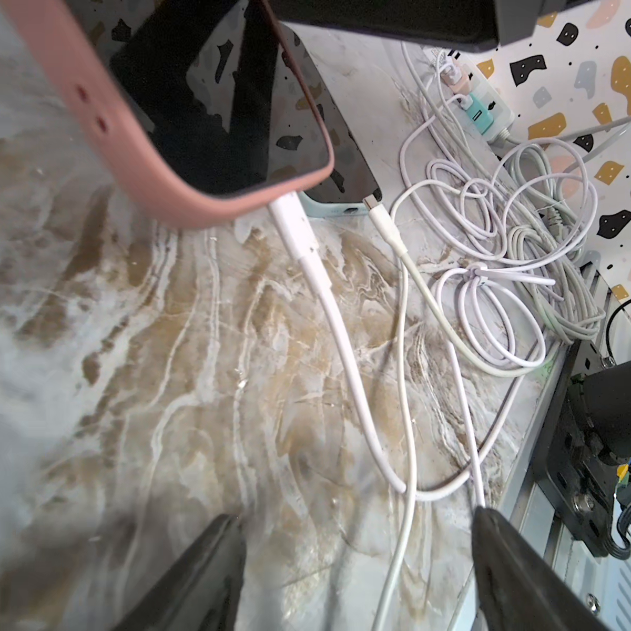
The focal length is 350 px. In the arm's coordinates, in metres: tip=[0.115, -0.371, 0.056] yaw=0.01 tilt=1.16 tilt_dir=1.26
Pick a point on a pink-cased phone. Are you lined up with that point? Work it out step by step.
Pink-cased phone: pixel (170, 200)
Going straight down, the gripper lands at: (285, 541)
Error right in the image ≈ -0.066 m
Error up in the image ≈ 0.040 m
Image right, in the arm's axes = (cos(yaw), sin(yaw)) = (cos(0.01), sin(0.01)) = (1.000, 0.010)
Image up, in the arm's axes = (-sin(yaw), cos(yaw)) = (-0.010, 1.000)
Move = error right × image right + error up × image up = -0.066 × (1.000, 0.010) + 0.040 × (-0.010, 1.000) = (-0.066, 0.039) m
Goal = tip + move = (0.115, -0.371) + (-0.066, 0.039) = (0.049, -0.332) m
Distance to move = √((-0.066)² + 0.039²) = 0.077 m
Lined up (within 0.02 m)? 0.077 ≥ 0.02, so no
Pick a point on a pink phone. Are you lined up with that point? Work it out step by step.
Pink phone: pixel (177, 80)
Going straight down, the gripper lands at: (285, 541)
Error right in the image ≈ -0.072 m
Error up in the image ≈ 0.063 m
Image right, in the arm's axes = (cos(yaw), sin(yaw)) = (cos(0.01), sin(0.01)) = (1.000, 0.010)
Image up, in the arm's axes = (-sin(yaw), cos(yaw)) = (-0.010, 1.000)
Move = error right × image right + error up × image up = -0.072 × (1.000, 0.010) + 0.063 × (-0.010, 1.000) = (-0.073, 0.062) m
Goal = tip + move = (0.115, -0.371) + (-0.073, 0.062) = (0.042, -0.309) m
Distance to move = √((-0.073)² + 0.062²) = 0.096 m
Lined up (within 0.02 m)? 0.096 ≥ 0.02, so no
